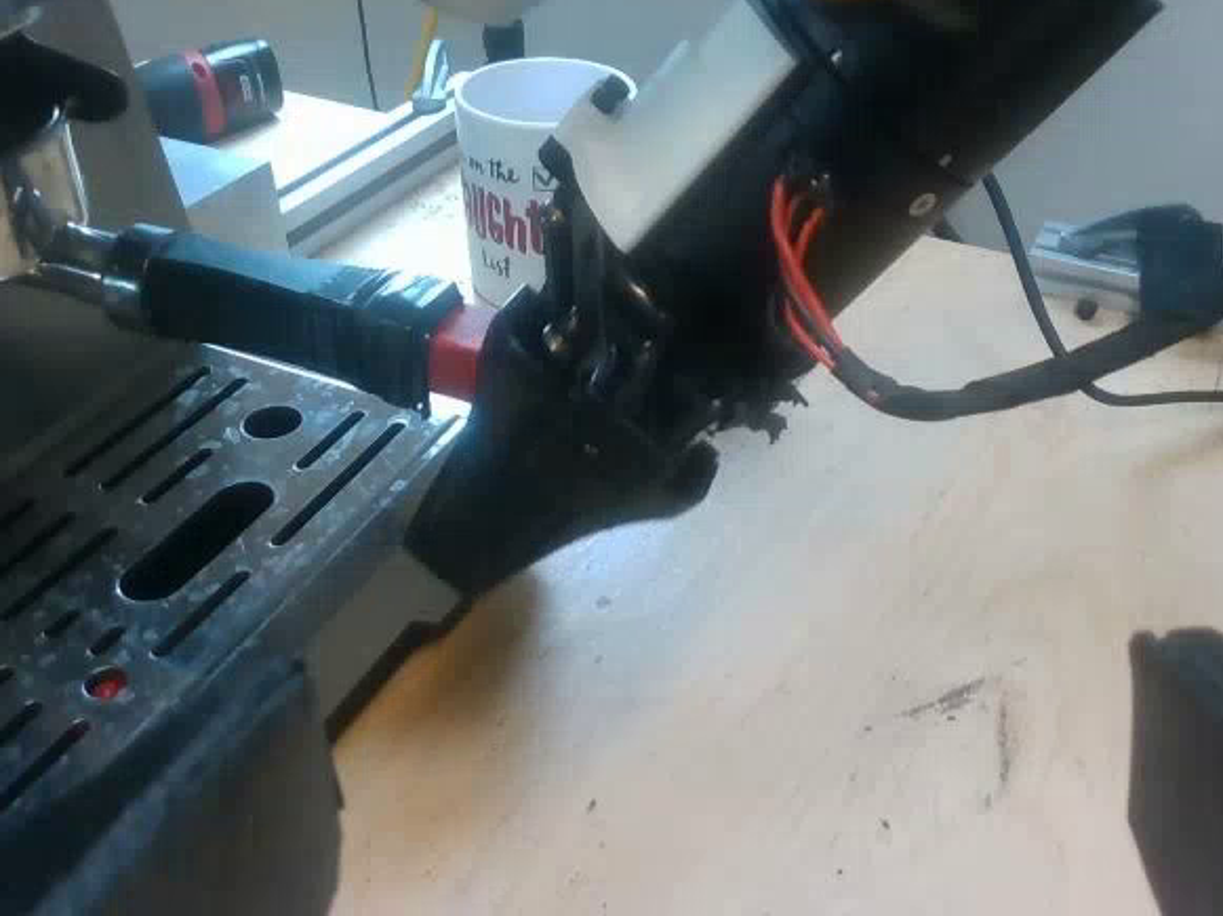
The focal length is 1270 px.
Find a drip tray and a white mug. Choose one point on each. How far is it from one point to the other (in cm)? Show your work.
Drip tray: pixel (190, 516), depth ≈ 38.8 cm
White mug: pixel (508, 180), depth ≈ 55.5 cm
Offset across the image ≈ 15.4 cm
Depth offset = 55.5 − 38.8 = 16.7 cm
Total distance = √(offset across the image² + depth offset²) = √(15.4² + 16.7²) = 22.7 cm
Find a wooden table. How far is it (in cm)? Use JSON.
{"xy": [885, 601], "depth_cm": 44.7}
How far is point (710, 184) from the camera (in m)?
0.293
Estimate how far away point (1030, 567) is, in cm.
46.4
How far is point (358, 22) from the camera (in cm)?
156.5
